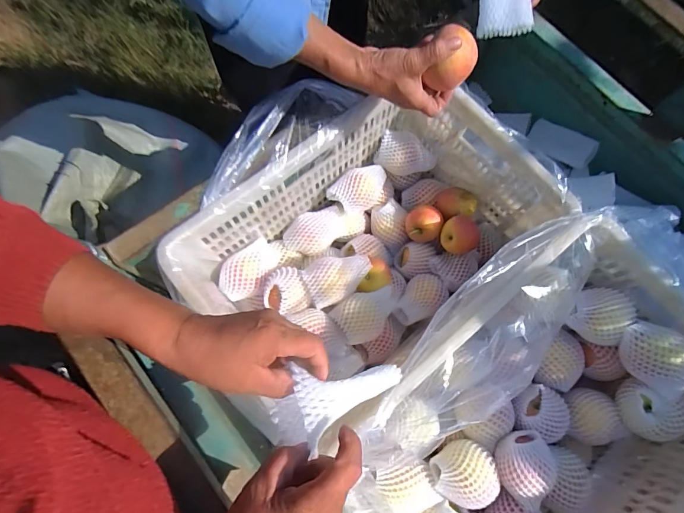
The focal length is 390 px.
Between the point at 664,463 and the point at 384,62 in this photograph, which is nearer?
the point at 384,62

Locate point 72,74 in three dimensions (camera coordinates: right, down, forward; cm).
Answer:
(-109.6, -74.5, 161.9)

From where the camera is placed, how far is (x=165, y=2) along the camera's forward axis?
4.939 ft

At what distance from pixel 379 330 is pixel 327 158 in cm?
30.6

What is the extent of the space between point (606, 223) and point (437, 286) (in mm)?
283

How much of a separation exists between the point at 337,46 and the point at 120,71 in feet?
4.876

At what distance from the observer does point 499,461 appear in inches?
22.42

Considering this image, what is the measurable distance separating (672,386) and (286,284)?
23.24 inches

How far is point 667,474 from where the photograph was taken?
526mm

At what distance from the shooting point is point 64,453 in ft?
0.839

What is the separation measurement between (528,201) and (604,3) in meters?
1.414

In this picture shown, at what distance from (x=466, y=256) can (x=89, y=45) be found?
172.3 centimetres

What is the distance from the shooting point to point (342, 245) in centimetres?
79.1

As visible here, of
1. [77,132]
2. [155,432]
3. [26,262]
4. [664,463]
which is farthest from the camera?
[77,132]

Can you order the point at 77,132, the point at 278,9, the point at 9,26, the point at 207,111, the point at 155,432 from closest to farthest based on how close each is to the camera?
the point at 155,432, the point at 278,9, the point at 77,132, the point at 207,111, the point at 9,26

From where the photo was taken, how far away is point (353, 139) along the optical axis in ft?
2.168

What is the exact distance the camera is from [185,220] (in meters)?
0.561

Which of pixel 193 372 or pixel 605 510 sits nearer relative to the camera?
pixel 193 372

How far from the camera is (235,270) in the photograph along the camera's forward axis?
0.670 m

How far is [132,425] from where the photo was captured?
0.364 metres

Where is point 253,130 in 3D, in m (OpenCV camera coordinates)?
(-0.129, -0.185, 0.569)

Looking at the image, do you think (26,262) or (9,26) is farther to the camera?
(9,26)

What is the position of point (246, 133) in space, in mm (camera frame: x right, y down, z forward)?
(-140, -181, 572)
